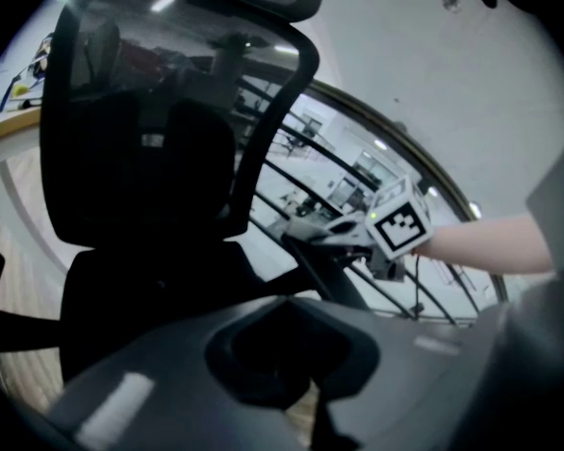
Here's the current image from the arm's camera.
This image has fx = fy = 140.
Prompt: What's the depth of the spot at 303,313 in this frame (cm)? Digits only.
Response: 8.1

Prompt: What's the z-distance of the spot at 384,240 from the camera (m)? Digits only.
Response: 0.158

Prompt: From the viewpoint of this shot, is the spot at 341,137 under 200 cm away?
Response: No.

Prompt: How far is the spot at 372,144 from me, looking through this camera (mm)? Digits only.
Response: 4197

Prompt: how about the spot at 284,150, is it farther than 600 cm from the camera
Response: No.

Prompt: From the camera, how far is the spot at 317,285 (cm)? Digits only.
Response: 23.5

